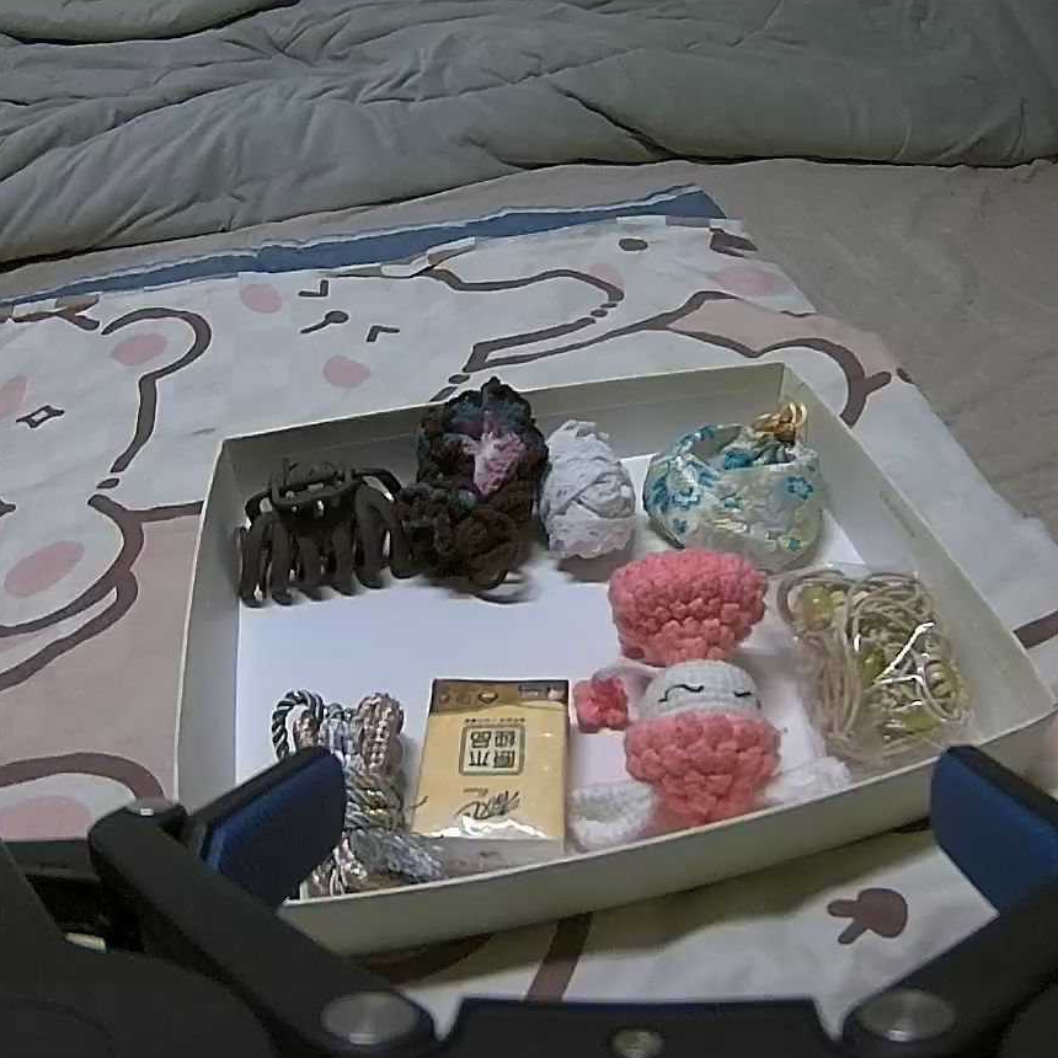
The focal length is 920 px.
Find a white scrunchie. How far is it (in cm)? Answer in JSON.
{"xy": [587, 506], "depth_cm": 41.9}
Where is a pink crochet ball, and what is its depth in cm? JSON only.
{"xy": [689, 604], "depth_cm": 33.9}
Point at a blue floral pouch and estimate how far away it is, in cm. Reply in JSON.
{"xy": [738, 493], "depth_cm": 44.0}
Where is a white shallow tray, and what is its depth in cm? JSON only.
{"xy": [203, 610], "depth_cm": 35.7}
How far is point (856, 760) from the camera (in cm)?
32.9
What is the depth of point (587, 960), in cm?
28.3
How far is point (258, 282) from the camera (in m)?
0.65
